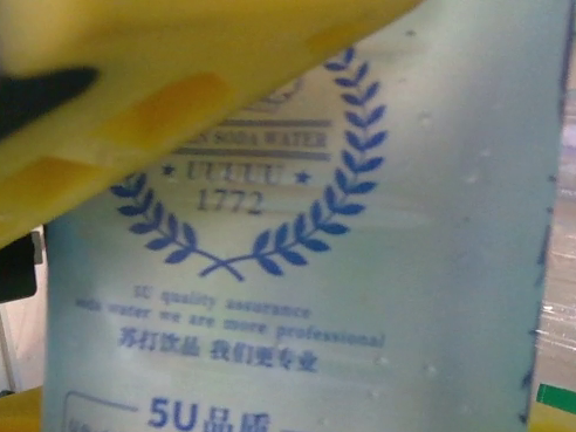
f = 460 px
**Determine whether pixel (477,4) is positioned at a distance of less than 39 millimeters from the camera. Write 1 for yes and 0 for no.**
0

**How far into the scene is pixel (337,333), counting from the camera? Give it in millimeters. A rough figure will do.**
It's about 50 millimeters away.

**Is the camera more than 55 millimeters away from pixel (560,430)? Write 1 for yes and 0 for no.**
1

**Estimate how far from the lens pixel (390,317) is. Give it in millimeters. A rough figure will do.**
It's 50 millimeters away.

